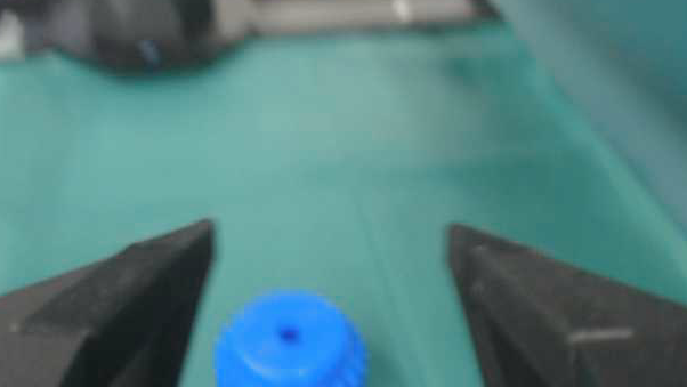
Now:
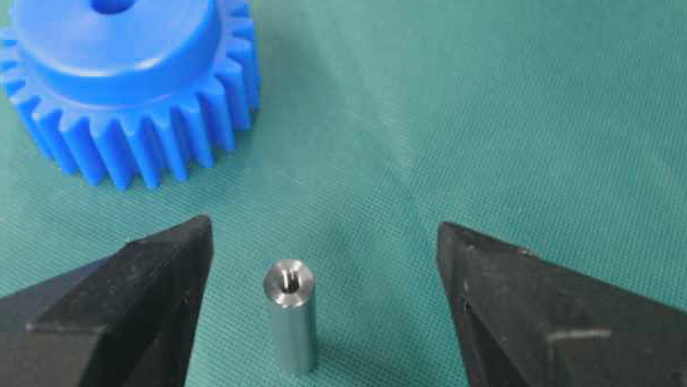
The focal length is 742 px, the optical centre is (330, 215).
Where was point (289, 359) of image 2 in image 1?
out of view
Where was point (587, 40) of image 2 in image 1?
hidden
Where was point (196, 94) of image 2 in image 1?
out of view
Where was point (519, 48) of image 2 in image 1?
hidden
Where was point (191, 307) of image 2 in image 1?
on the gripper
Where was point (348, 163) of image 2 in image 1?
out of view
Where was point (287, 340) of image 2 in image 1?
out of view
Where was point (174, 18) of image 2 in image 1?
[326, 354]
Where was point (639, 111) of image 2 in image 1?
out of view
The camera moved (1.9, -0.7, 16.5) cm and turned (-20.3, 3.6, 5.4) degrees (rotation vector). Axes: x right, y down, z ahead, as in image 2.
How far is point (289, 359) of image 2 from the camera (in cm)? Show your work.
Same point in image 1: out of view, so can't triangulate
Depth by eye: about 19.3 cm
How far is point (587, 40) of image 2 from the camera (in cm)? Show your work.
Same point in image 1: hidden, so can't triangulate
Depth by eye: about 26.7 cm
